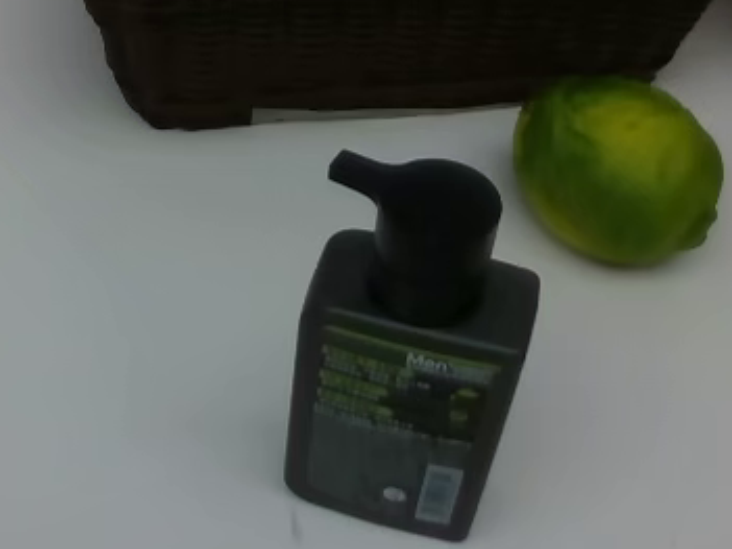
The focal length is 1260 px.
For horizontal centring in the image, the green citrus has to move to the left.
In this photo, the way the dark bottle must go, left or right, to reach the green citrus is right.
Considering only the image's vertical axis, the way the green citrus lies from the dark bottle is up.
